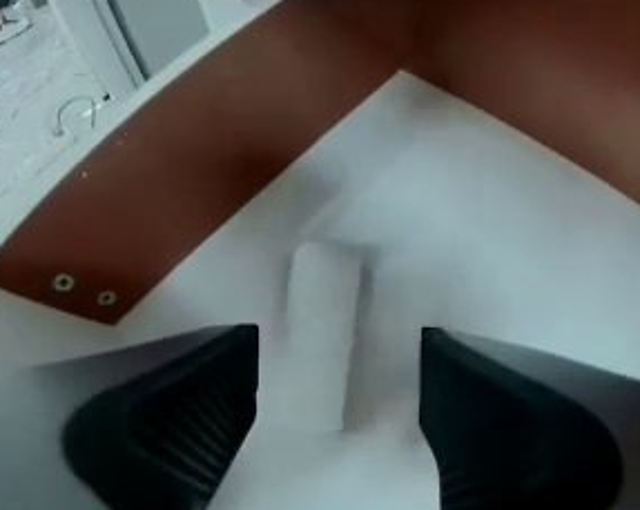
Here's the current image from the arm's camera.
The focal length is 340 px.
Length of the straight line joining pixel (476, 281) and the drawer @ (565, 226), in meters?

They're about 0.066 m apart.

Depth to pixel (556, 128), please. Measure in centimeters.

Looks like 16.6 cm.

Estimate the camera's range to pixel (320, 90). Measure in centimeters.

Depth: 19.3 cm.

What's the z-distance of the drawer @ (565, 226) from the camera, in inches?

That's 6.7 in.

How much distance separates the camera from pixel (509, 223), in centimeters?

Looks like 17.9 cm.

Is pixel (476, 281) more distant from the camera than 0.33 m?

No

